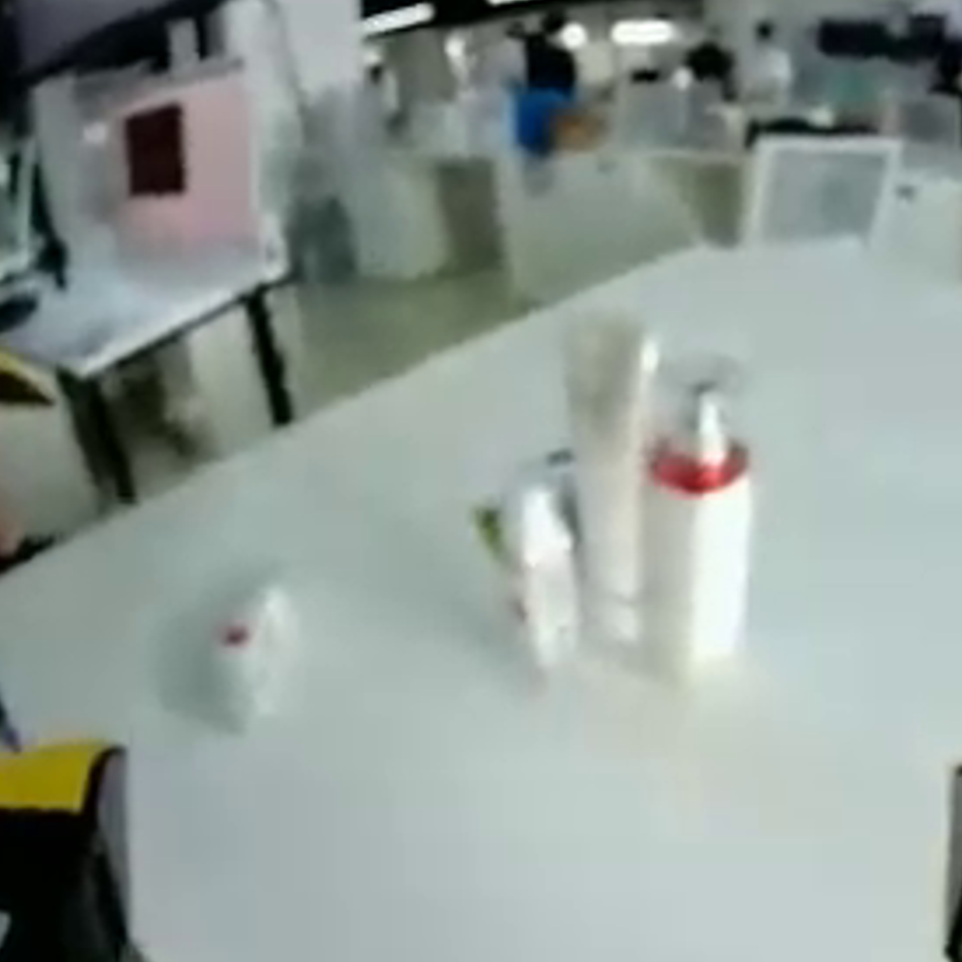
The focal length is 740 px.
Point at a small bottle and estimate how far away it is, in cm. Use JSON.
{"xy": [701, 467], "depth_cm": 31.9}
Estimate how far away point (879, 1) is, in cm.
396.3
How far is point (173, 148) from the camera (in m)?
0.783
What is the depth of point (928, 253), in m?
2.119
